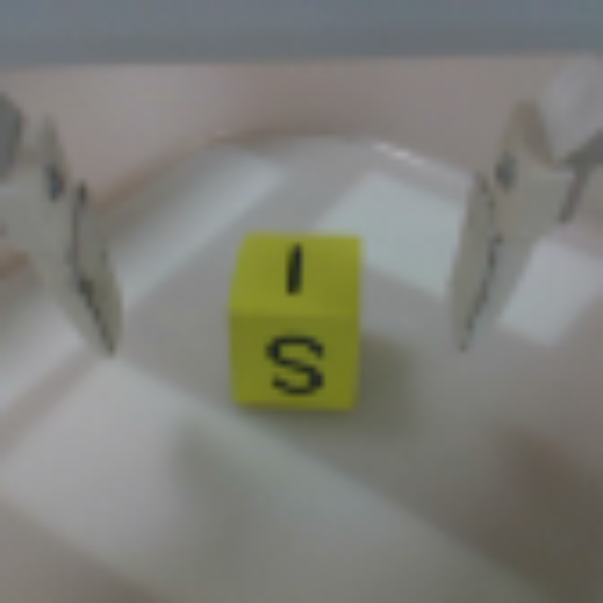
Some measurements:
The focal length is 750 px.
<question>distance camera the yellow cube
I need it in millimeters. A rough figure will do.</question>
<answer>175 millimetres.</answer>
